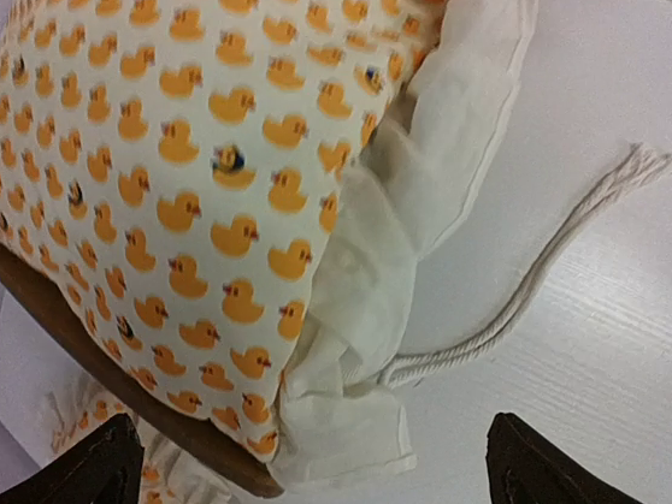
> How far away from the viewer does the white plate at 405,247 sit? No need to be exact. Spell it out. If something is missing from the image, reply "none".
none
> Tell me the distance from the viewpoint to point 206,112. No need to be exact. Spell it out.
Fourteen centimetres
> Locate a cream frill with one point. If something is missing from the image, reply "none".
425,191
